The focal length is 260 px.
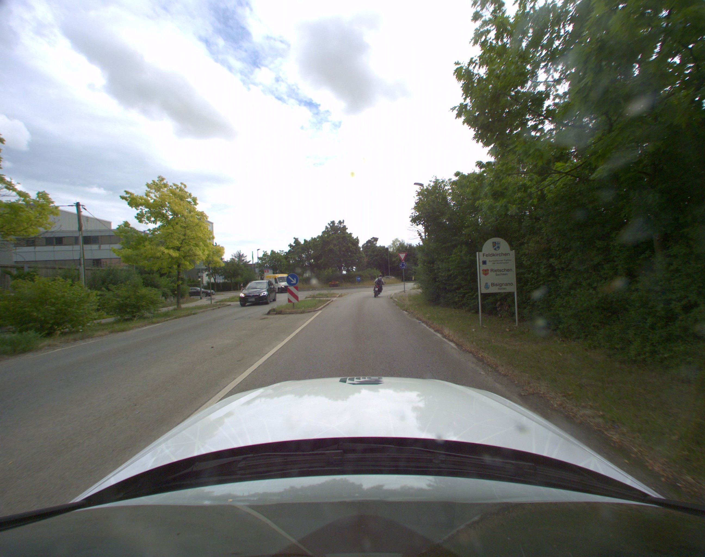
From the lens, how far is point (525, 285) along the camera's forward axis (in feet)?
26.5

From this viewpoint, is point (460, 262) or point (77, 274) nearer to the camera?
point (460, 262)

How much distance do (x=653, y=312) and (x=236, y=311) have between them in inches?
601

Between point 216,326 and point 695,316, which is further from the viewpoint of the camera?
point 216,326

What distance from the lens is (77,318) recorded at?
29.9 feet

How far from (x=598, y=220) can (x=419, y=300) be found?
1031 cm

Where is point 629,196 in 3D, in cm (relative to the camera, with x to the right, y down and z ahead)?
(403, -117, 392)

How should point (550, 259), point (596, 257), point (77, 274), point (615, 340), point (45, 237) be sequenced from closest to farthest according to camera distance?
point (615, 340)
point (596, 257)
point (550, 259)
point (45, 237)
point (77, 274)

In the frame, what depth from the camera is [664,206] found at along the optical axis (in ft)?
12.7

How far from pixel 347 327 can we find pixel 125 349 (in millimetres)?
5621

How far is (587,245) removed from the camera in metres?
5.52

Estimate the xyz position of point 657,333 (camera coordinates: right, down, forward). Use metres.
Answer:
(4.74, 0.87, 4.17)

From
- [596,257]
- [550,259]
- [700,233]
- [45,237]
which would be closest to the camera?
[700,233]

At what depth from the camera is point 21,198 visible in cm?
755

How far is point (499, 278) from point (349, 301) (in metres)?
11.0

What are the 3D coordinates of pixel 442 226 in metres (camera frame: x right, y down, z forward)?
(3.79, -2.20, 11.75)

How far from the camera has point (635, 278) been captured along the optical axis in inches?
170

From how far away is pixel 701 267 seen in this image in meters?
3.45

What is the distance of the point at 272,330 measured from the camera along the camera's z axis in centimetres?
792

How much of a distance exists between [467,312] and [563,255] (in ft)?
13.9

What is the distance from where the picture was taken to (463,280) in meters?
10.6

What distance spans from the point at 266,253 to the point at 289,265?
2500cm

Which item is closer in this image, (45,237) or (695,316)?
(695,316)
